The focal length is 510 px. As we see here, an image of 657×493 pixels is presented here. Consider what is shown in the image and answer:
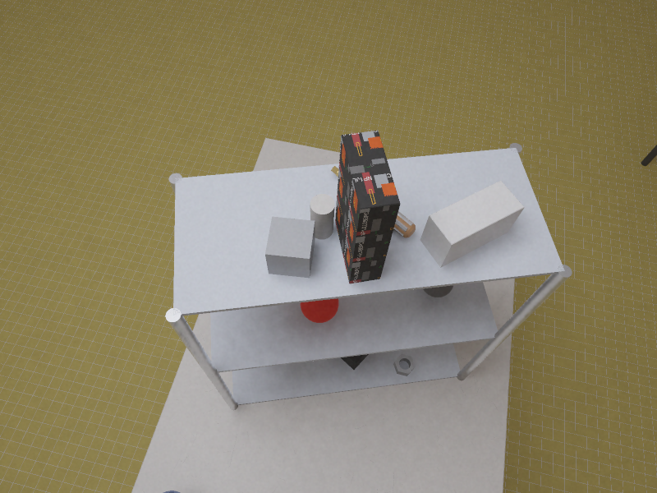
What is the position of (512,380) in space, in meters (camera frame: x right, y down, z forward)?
(0.627, 0.456, 1.726)

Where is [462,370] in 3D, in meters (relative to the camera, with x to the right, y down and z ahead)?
(0.279, 0.258, 1.049)

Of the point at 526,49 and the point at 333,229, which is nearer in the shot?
the point at 333,229

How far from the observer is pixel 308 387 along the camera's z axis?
106.8 centimetres

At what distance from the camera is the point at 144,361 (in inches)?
67.90

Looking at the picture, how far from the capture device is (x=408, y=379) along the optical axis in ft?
3.549

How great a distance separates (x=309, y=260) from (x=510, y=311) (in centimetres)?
74.6

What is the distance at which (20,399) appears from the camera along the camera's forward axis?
5.428 feet

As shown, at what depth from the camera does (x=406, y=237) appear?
25.89 inches

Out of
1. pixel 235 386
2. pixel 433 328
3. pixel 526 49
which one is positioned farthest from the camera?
pixel 526 49

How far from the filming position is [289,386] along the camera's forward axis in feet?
3.504

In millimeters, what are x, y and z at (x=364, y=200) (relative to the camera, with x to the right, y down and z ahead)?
(34, -43, 480)

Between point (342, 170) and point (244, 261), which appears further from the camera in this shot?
point (244, 261)

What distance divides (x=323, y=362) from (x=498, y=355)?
387 mm

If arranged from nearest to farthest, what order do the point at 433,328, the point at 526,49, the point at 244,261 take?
the point at 244,261
the point at 433,328
the point at 526,49

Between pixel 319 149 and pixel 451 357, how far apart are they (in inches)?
25.49

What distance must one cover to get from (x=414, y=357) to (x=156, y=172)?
1459 millimetres

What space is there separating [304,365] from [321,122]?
143.0 cm

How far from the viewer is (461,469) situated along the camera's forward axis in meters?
1.003

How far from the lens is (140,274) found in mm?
1881

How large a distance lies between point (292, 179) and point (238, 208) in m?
0.085

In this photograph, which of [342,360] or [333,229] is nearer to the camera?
[333,229]

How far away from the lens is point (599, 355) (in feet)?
5.827
